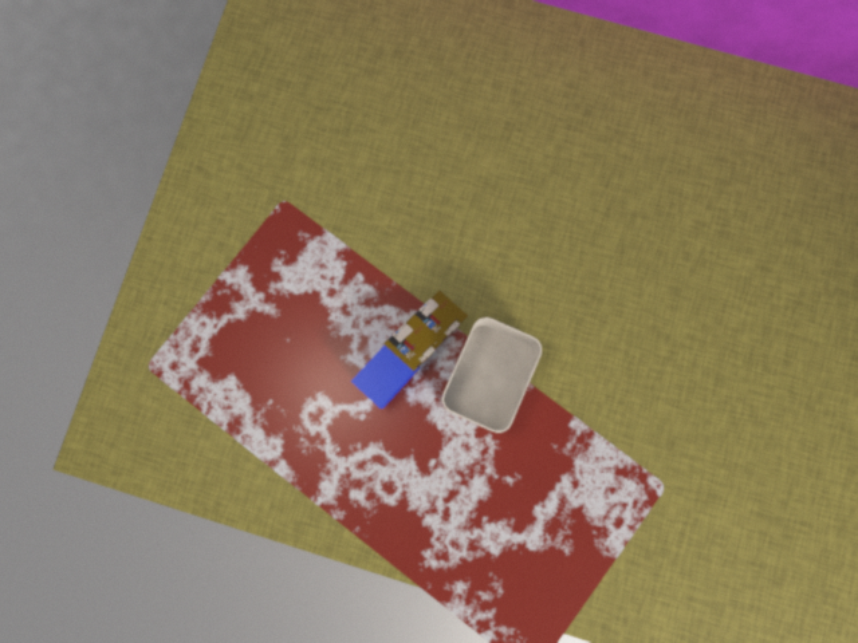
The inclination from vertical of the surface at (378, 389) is 90 degrees.
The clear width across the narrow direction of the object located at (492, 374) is 9.1 cm.
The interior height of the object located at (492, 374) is 6.2 cm.
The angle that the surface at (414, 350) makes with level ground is 26 degrees.
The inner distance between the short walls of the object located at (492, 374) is 12.9 cm.
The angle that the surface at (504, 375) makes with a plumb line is 90 degrees.
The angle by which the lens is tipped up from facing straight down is 8 degrees.
